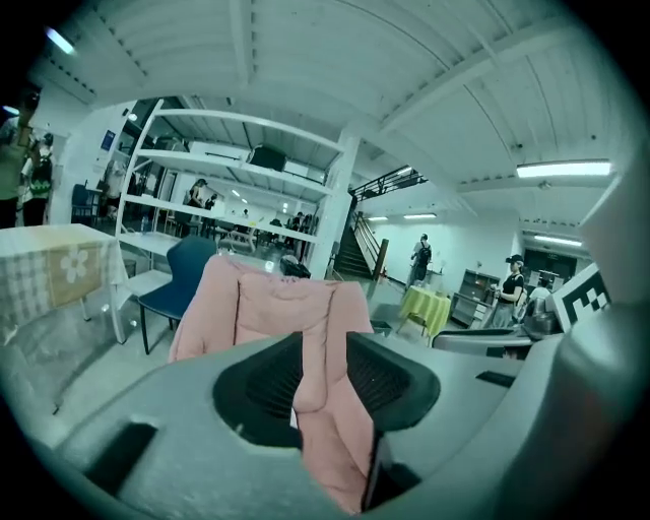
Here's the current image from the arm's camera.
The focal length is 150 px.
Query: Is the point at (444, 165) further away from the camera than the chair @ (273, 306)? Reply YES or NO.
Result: YES
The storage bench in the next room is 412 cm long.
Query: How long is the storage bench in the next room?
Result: 412 cm
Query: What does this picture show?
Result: A fisheye view from a gripper in a large indoor space, with a pink padded item in front, a dark blue chair, white shelving, cloth-covered tables and several people in the background.
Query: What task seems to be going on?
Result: Handling a pink padded item
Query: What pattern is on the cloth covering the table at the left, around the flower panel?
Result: Checkered
